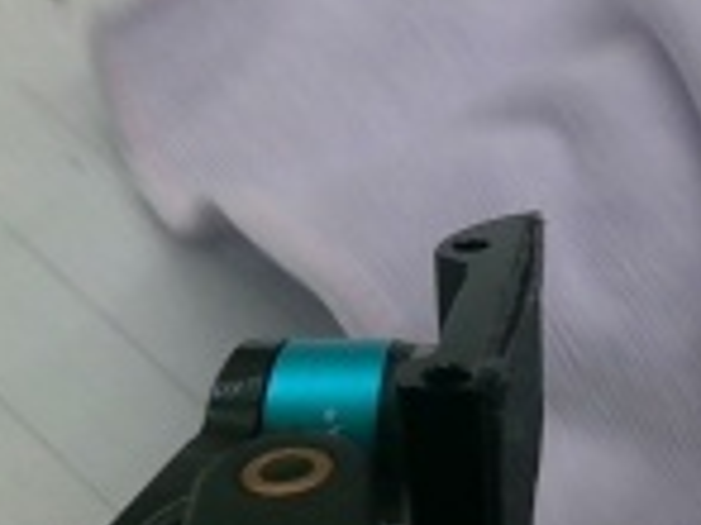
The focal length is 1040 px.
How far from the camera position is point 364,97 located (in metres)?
0.20

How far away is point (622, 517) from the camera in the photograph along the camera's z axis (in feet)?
0.50

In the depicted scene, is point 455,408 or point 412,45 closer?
point 455,408

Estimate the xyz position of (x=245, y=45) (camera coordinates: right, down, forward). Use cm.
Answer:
(-1.9, -4.2, 21.0)

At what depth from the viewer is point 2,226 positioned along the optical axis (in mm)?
192

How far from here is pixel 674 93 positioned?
179mm

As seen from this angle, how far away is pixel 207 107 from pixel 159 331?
4.7cm

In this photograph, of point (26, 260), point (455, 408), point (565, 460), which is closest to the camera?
point (455, 408)

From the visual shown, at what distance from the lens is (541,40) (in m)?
0.20

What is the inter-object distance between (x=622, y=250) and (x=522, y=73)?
0.147 ft

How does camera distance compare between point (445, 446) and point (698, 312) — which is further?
point (698, 312)

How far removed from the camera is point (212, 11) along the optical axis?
0.697ft

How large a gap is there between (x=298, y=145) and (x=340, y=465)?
4.99 inches

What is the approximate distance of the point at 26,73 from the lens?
0.689ft

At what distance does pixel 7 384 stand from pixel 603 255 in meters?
0.10

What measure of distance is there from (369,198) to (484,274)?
0.09 meters

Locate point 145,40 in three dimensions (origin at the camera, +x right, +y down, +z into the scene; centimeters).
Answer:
(-3.7, -4.2, 21.0)

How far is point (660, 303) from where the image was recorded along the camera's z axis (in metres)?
0.16

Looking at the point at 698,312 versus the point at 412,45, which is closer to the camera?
the point at 698,312

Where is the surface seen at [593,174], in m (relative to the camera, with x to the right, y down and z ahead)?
(0.042, -0.015, 0.176)

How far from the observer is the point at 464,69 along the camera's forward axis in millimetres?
202

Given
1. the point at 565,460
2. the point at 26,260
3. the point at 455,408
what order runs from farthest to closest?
the point at 26,260
the point at 565,460
the point at 455,408
